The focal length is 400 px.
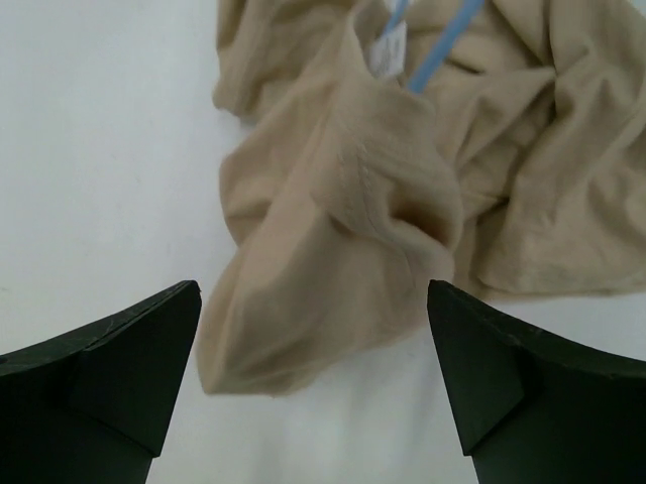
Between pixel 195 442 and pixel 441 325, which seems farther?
pixel 195 442

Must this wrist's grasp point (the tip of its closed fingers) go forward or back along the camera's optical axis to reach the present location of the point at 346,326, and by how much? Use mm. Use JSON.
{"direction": "forward", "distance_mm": 36}

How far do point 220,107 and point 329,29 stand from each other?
0.318 ft

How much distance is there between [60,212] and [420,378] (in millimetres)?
369

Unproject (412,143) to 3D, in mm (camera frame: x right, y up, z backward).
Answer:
(25, 30, -114)

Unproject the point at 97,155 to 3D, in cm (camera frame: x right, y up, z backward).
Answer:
(-21.1, 8.5, -36.1)

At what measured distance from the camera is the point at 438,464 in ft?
0.959

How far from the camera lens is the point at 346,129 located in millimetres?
116

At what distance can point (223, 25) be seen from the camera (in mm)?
273

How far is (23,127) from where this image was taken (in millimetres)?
386

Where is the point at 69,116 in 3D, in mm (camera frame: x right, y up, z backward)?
(-240, 123, -366)

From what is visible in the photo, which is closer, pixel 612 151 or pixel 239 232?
pixel 612 151

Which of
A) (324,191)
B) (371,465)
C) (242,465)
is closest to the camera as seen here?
(324,191)

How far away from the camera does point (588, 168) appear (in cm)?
20.1

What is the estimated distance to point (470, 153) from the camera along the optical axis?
0.228 meters

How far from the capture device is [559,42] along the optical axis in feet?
0.695

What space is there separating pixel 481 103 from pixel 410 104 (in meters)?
0.129

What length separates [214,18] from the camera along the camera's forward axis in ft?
1.005

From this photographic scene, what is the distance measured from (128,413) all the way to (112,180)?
1.038 ft

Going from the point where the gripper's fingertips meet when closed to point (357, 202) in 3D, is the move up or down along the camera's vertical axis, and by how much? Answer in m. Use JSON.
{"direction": "up", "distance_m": 0.030}

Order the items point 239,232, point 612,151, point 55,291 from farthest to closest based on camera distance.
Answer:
point 55,291
point 239,232
point 612,151

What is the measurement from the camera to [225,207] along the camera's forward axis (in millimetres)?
250

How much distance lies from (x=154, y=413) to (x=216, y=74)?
0.275 meters

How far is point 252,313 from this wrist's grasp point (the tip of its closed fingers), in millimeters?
38

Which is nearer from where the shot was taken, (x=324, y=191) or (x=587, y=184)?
(x=324, y=191)

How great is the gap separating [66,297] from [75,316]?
0.021m

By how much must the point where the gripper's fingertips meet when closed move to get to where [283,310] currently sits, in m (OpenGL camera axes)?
(-0.013, -0.011, -0.025)
